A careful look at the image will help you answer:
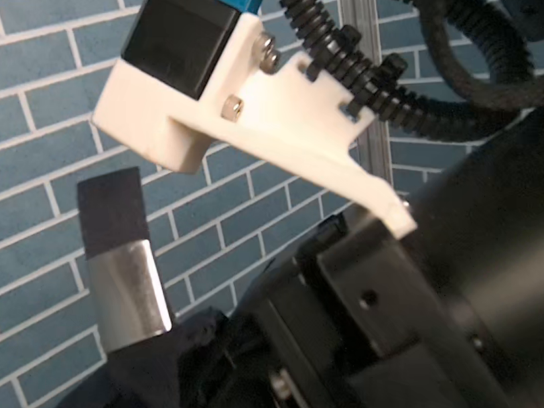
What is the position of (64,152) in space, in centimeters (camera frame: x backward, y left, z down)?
(-41.8, 20.9, -4.8)

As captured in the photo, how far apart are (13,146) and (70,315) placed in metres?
0.18

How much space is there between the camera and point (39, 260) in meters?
0.42

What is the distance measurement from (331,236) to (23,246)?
39.6 centimetres

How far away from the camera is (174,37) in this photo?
0.12 metres

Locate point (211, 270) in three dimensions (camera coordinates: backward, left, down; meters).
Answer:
(-0.581, 0.083, 0.082)

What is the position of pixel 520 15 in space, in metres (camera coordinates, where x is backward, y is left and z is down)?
(-0.119, -0.056, -0.042)

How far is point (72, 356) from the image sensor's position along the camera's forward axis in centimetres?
45.7

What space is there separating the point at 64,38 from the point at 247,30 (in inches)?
14.15

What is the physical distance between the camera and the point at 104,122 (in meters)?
0.12

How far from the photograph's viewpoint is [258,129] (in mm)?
128

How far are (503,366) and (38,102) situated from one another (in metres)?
0.41

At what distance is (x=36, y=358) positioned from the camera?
0.43 meters

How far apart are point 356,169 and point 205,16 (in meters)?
0.05

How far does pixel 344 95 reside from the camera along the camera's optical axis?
12.6 centimetres

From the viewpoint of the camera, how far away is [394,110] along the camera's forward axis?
0.12m

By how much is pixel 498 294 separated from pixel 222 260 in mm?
505

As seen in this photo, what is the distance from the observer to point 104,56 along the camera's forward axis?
1.422 ft
